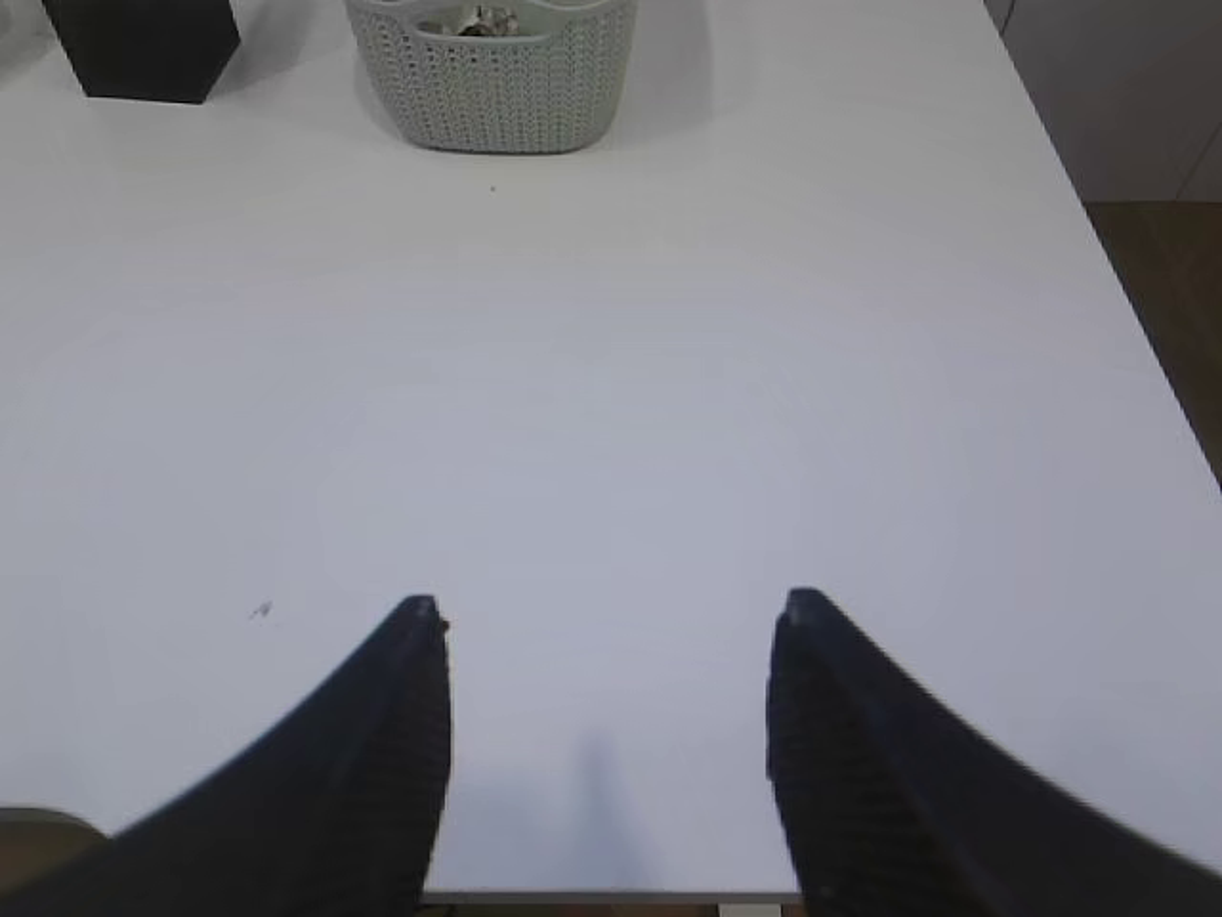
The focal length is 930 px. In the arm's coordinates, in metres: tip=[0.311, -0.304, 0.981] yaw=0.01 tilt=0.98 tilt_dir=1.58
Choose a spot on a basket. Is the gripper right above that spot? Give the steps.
Basket: pixel (537, 90)
Where the gripper would land: (586, 853)
Offset right in the image ≈ -0.025 m
Offset up in the image ≈ 0.362 m
Image right, in the arm's axes = (cos(yaw), sin(yaw)) = (cos(0.01), sin(0.01)) = (1.000, 0.010)
Image up, in the arm's axes = (-sin(yaw), cos(yaw)) = (-0.010, 1.000)
Move = offset right × image right + offset up × image up = -0.025 × (1.000, 0.010) + 0.362 × (-0.010, 1.000) = (-0.029, 0.362) m
New position = tip + move = (0.311, -0.304) + (-0.029, 0.362) = (0.282, 0.058) m
Length of the move = √((-0.029)² + 0.362²) = 0.363 m
Lined up (within 0.02 m)? 0.363 ≥ 0.02, so no
